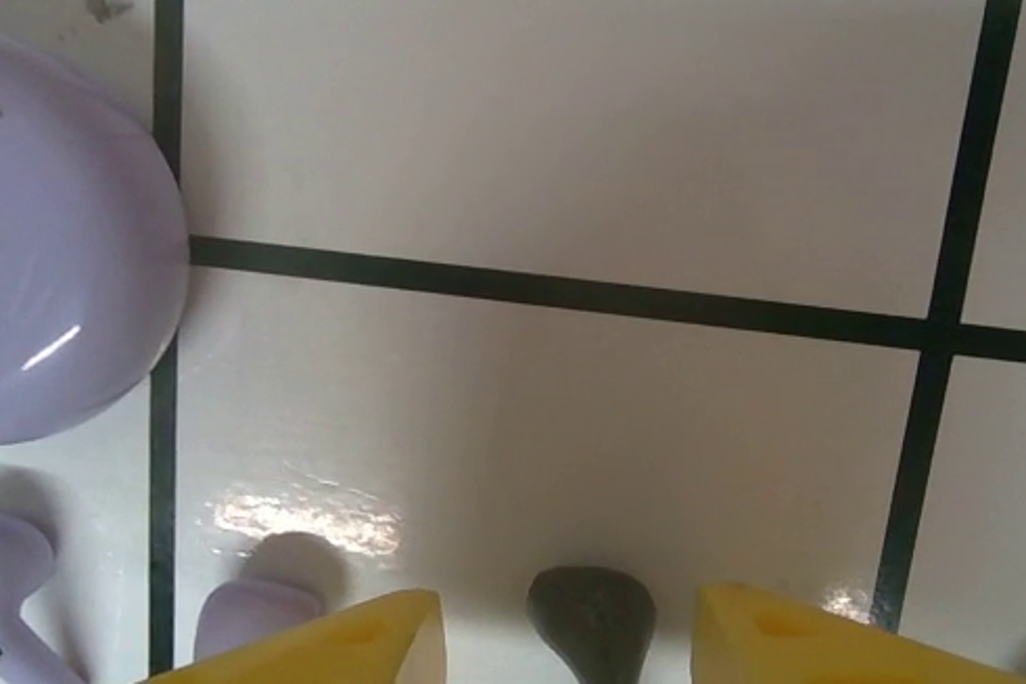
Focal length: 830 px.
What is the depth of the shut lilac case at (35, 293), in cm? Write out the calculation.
Real span: about 4.6 cm
Edges: (35, 51), (35, 438)
Apparent span = 438 - 51 = 387 px
Distance = focal length * real span / apparent span = 830 * 4.6 / 387 = 9.9 cm
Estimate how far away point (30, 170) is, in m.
0.088
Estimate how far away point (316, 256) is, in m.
0.107
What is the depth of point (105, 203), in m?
0.092
